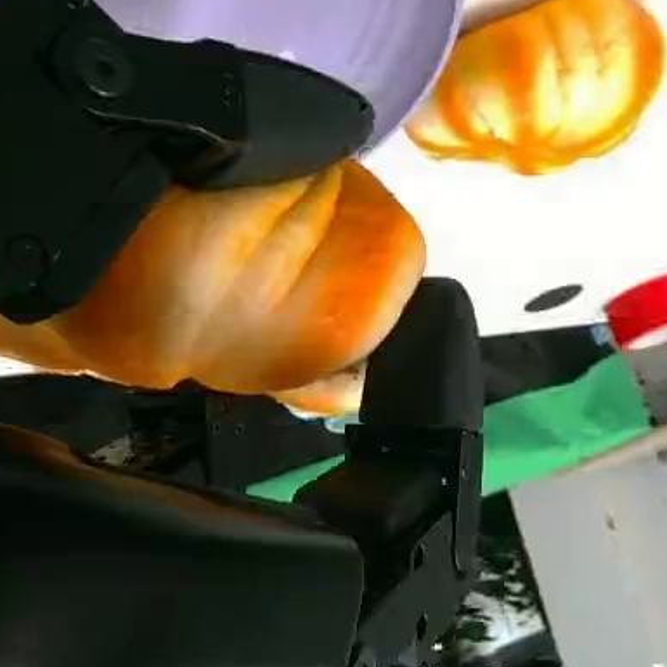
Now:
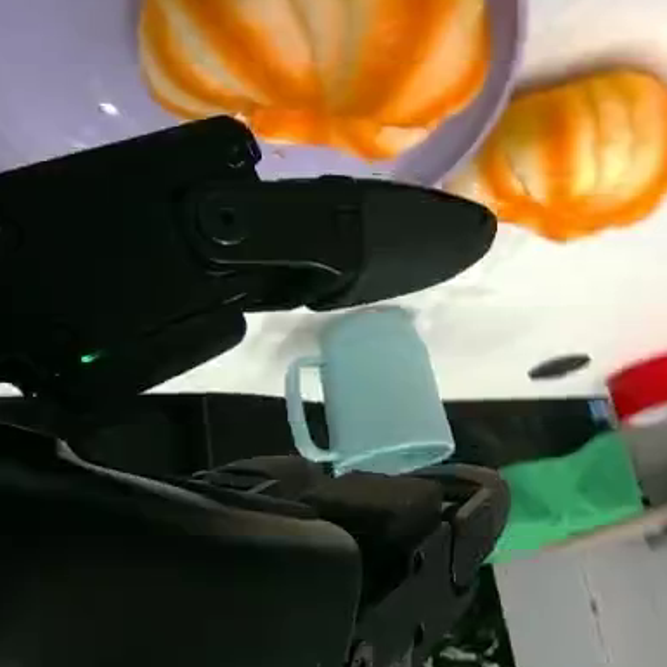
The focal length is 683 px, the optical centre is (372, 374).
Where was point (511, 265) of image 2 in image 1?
[487, 206]
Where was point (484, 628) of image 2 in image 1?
[503, 550]
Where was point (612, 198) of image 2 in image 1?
[584, 125]
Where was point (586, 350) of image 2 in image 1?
[578, 281]
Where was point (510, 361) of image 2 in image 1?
[501, 299]
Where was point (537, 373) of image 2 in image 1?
[533, 306]
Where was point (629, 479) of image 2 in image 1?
[636, 399]
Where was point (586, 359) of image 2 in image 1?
[580, 289]
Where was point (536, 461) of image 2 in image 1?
[541, 391]
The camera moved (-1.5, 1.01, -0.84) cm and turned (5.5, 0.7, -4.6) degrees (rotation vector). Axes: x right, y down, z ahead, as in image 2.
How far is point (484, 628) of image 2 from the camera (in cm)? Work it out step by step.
In image 1: (503, 550)
Lens distortion: small
Without the rotation = (503, 550) rotated by (-5.5, -0.7, 4.6) degrees = (481, 631)
Disparity in x = 481 - 484 = -3 px, too small to triangulate
Depth ≈ 423.4 cm
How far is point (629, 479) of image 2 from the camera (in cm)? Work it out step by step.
In image 1: (636, 399)
Lens distortion: small
Without the rotation = (636, 399) rotated by (-5.5, -0.7, 4.6) degrees = (623, 486)
Disparity in y = 486 - 479 = 7 px, too small to triangulate
Depth ≈ 103.2 cm
